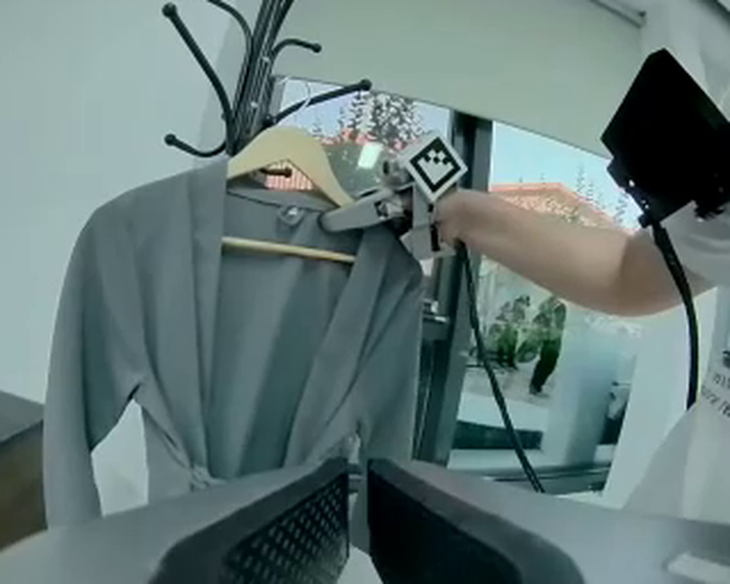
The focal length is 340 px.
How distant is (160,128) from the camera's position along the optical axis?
2.386 ft

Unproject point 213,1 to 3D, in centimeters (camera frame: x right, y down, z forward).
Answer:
(-28.9, -56.3, 51.5)

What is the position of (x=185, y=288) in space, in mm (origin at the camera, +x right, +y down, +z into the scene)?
(-207, -4, 372)

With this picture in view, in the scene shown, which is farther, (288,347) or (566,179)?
(566,179)

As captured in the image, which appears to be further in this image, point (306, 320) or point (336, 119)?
point (336, 119)

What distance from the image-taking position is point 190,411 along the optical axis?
372 mm

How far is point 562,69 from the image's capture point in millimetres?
1025

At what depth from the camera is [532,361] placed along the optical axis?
132.1 centimetres

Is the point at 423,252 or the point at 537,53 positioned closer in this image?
the point at 423,252

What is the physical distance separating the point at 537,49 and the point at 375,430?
1.33 metres

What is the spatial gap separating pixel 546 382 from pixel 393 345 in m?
1.16

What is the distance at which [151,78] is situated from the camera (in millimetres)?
720

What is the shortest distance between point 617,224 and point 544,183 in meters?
0.39

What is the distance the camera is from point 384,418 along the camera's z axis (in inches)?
19.19

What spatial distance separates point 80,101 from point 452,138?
1.11 metres

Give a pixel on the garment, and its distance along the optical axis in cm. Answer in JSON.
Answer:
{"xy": [233, 331], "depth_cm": 42.0}

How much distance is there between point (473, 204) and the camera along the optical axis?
0.44 metres

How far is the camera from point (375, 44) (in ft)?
3.04
